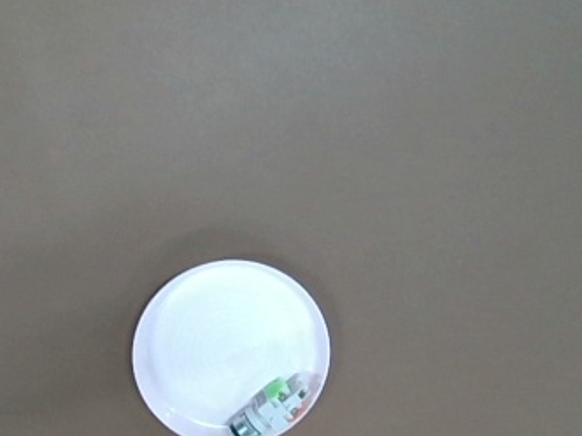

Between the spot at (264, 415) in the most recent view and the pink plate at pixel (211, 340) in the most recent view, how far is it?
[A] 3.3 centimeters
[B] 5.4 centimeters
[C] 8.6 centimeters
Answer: C
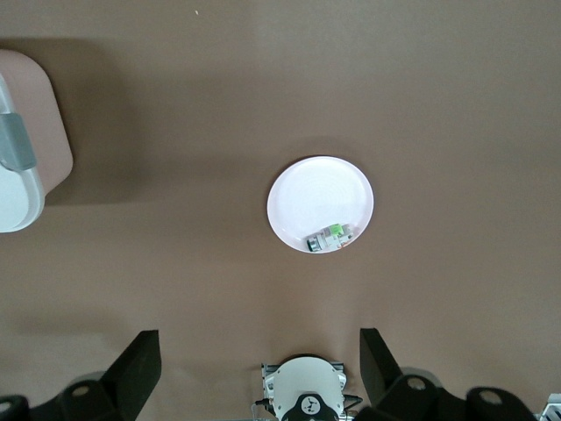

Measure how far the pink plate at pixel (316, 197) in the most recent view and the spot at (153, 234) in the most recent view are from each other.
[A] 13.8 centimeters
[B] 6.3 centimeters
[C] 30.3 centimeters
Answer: C
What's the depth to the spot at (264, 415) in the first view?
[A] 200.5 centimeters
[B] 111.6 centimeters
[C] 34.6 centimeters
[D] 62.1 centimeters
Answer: D
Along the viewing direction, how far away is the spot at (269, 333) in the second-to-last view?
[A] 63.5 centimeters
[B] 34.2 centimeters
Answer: A
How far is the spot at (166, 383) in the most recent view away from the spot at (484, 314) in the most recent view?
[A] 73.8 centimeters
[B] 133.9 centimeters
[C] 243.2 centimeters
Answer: A
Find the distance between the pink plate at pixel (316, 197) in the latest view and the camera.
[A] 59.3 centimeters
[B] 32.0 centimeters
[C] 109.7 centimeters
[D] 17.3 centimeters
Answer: A
